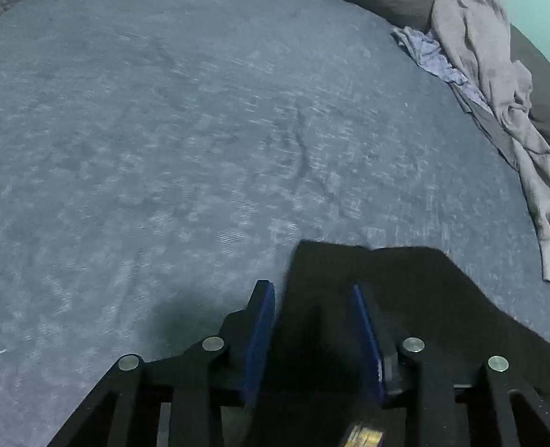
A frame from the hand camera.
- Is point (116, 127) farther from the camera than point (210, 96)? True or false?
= false
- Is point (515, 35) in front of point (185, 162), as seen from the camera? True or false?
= false
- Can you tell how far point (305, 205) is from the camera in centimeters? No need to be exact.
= 24
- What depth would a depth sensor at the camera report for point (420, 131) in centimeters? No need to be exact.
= 34
